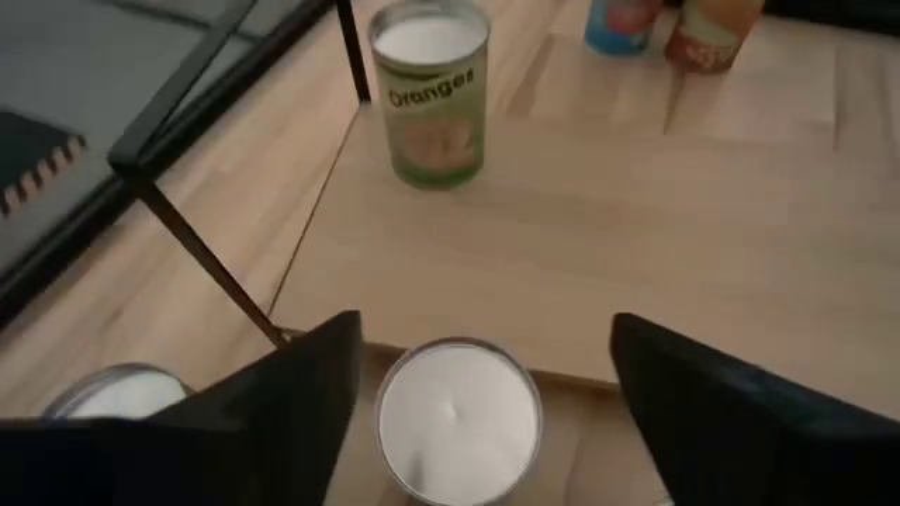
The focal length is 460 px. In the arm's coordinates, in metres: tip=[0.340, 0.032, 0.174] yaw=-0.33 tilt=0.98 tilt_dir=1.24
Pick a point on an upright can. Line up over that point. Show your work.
Upright can: pixel (457, 416)
Spot straight below the gripper: (480, 438)
Gap right in the picture ≈ -0.008 m
Gap up in the picture ≈ 0.009 m
Picture right, in the arm's axes = (cos(yaw), sin(yaw)) = (cos(-0.33), sin(-0.33)) = (0.946, -0.324)
Picture up, in the arm's axes = (-sin(yaw), cos(yaw)) = (0.324, 0.946)
Move = gap right · picture right + gap up · picture up = -0.008 · (0.946, -0.324) + 0.009 · (0.324, 0.946) = (-0.005, 0.011) m
Target = tip + move = (0.340, 0.032) + (-0.005, 0.011) = (0.335, 0.043) m
Distance to move = √((-0.005)² + 0.011²) = 0.012 m
Lined up before the move (within 0.02 m)? 0.012 < 0.02, so yes
